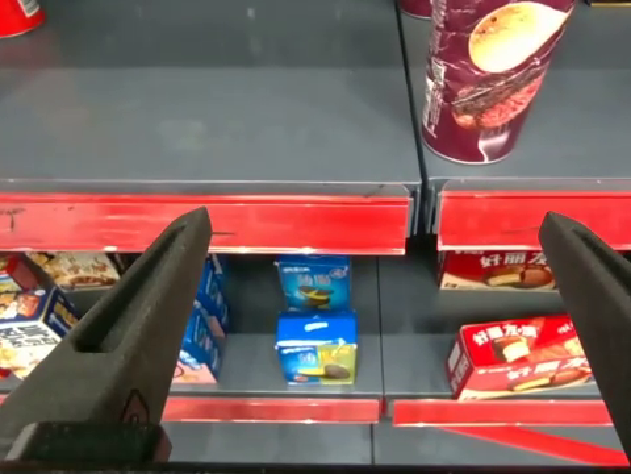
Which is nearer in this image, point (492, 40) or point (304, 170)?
point (492, 40)

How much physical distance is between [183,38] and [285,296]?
0.364 metres

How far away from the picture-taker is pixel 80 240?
0.956ft

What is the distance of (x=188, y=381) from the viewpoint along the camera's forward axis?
59.8 centimetres

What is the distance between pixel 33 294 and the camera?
0.537 m

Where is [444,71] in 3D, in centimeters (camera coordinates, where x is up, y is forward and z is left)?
(9.3, 23.7, -7.3)

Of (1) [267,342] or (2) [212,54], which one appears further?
(1) [267,342]

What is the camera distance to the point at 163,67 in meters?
0.361

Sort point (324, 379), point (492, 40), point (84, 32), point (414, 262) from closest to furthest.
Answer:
1. point (492, 40)
2. point (84, 32)
3. point (324, 379)
4. point (414, 262)

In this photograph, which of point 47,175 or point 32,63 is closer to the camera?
point 47,175

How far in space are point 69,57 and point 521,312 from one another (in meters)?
0.648

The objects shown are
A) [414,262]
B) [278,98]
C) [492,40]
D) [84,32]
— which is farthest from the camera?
[414,262]

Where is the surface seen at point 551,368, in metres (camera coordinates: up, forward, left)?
(-0.161, 0.505, -0.289)

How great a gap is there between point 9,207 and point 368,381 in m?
0.468

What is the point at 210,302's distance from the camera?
23.34 inches

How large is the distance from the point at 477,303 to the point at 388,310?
0.464 feet

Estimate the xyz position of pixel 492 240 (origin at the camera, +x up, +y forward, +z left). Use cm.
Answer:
(-0.2, 27.5, -11.6)

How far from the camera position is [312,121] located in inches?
12.06

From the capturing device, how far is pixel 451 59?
0.755ft

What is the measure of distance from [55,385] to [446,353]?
0.608m

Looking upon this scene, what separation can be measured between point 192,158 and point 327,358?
328mm

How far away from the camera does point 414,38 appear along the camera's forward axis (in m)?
0.373

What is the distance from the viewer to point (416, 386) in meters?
0.590
